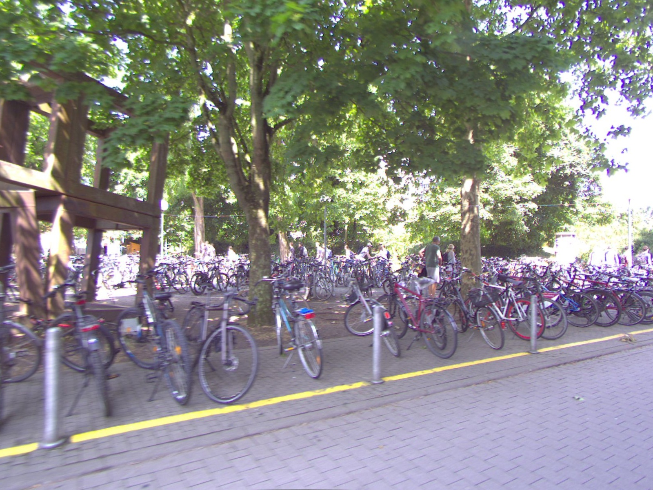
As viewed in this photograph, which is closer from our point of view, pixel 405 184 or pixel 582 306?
pixel 582 306

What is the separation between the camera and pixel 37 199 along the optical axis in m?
7.03

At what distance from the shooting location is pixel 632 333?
7624 mm

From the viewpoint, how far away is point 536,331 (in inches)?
261

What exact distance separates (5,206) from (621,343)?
33.1 ft

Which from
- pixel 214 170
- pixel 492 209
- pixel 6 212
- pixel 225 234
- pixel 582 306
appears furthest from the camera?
pixel 225 234

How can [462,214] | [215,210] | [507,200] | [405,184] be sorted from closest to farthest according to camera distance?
[462,214], [405,184], [507,200], [215,210]

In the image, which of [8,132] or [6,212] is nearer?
[6,212]

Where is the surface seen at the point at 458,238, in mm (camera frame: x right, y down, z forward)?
(3276, -160, 10224)

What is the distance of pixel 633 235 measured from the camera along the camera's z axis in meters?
30.7

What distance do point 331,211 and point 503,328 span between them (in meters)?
18.7

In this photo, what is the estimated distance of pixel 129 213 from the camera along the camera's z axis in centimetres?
811

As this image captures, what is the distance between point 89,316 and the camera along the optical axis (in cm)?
732

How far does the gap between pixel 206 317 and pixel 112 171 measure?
4.72 m

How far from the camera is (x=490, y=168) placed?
26905 mm

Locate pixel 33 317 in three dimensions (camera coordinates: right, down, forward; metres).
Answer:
(-4.84, 1.15, 6.38)

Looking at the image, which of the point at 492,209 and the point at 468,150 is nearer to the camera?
the point at 468,150

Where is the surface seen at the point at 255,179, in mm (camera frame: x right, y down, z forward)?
(-1307, -1158, 7318)

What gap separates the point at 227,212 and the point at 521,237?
21710mm

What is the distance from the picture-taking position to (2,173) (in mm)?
5959

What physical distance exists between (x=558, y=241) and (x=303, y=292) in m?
17.9

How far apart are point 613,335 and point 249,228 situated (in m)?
6.77

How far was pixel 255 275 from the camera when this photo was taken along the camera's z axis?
7317mm
